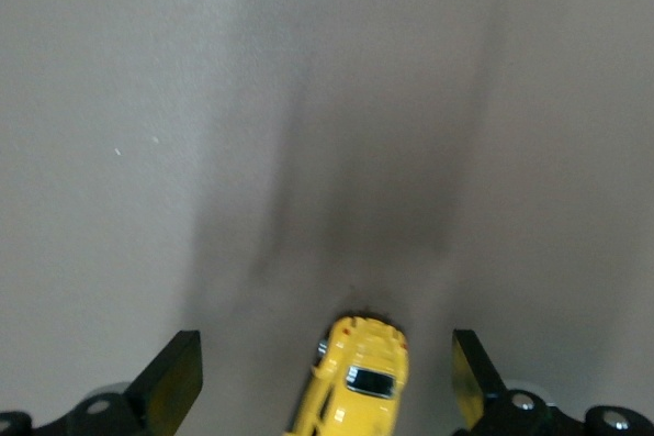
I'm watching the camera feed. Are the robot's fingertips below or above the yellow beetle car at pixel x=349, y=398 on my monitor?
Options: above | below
above
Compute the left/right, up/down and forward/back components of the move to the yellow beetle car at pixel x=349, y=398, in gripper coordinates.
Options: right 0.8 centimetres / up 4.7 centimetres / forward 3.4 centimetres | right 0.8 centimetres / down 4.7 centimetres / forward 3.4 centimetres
right 0.8 centimetres / down 4.7 centimetres / forward 3.4 centimetres
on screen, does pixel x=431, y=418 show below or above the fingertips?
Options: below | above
below
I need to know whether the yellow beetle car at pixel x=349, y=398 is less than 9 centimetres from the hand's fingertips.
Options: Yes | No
Yes
